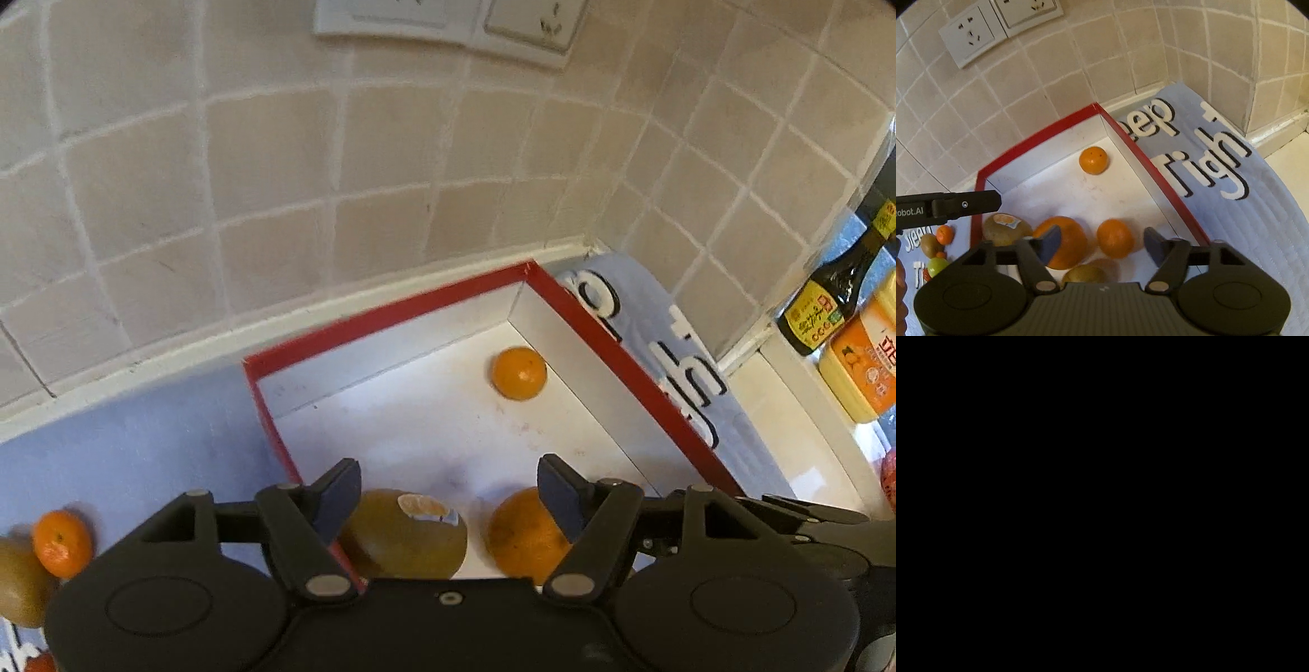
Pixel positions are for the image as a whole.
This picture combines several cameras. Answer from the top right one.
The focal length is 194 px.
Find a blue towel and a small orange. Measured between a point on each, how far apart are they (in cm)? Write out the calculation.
Blue towel: pixel (1244, 220), depth ≈ 16.6 cm
Small orange: pixel (1093, 160), depth ≈ 25.0 cm
Gap across the image ≈ 17.9 cm
Depth gap = 25.0 − 16.6 = 8.4 cm
Straight-line distance = √(gap across the image² + depth gap²) = √(17.9² + 8.4²) = 19.8 cm
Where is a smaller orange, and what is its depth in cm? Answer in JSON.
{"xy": [1114, 238], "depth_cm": 17.3}
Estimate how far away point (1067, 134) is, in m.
0.282
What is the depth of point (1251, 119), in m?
0.173
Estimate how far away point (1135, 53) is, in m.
0.265
